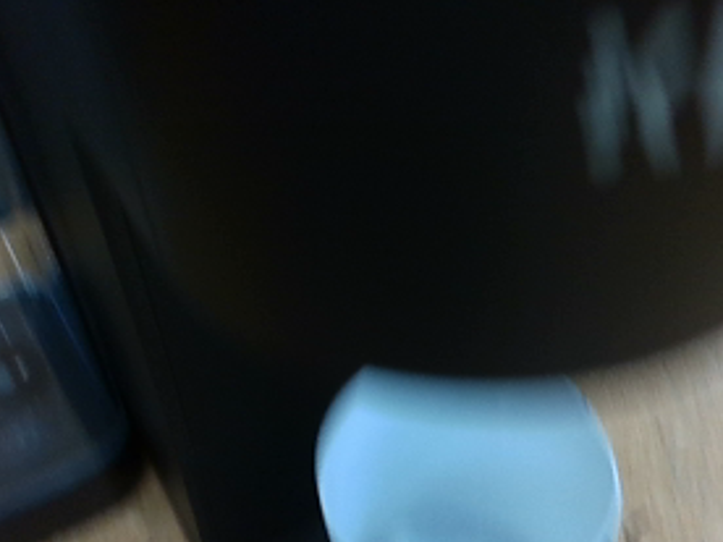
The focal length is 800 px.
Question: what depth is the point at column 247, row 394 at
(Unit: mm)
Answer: It's 223 millimetres away.

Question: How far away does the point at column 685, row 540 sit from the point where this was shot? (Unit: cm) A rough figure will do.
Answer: About 30 centimetres from the camera.

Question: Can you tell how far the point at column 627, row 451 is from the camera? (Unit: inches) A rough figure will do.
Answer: Depth: 13 inches.

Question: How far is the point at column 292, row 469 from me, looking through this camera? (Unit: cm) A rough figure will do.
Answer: Somewhere near 25 centimetres.

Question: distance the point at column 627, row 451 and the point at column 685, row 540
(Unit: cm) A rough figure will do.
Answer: That's roughly 4 centimetres.

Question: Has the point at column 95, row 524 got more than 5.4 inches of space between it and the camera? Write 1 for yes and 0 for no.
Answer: 1

